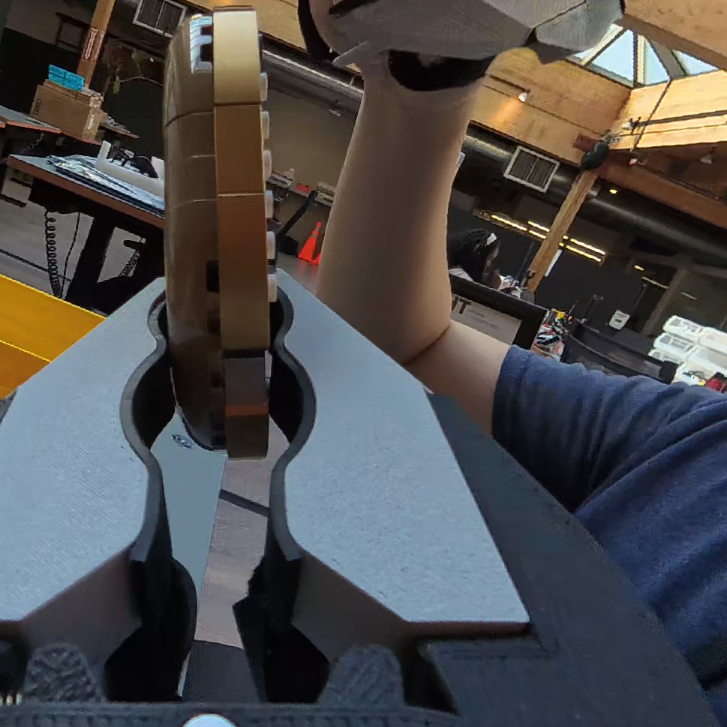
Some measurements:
distance camera the spot at (554,486)
Reply in plain English.
The depth at the spot at (554,486) is 17.2 inches.

Please give distance of the spot at (541,34) from the spot at (65,642). Reply in plain English.
Between the spot at (541,34) and the spot at (65,642), the distance is 7.3 inches.

How far off is the spot at (288,601) from whoever took this picture? Reply in plain English.
In this image, the depth of the spot at (288,601) is roughly 3.1 inches.

For this image, determine the depth of the spot at (361,136). Reply in plain English.
In this image, the depth of the spot at (361,136) is roughly 13.5 inches.

quick q: the spot at (170,213) under 5 inches from the cam? Answer yes or no.
Yes

Judge whether the spot at (541,34) lies more than 4 inches away from the camera. Answer yes or no.
Yes

What is the true 3D distance from the spot at (361,136) to the spot at (288,601)? Reply in plain English.
Going straight from the spot at (361,136) to the spot at (288,601) covers 12.2 inches.

What is the depth value of the spot at (65,642)? Reply in plain English.
From the lens, the spot at (65,642) is about 2.4 inches away.

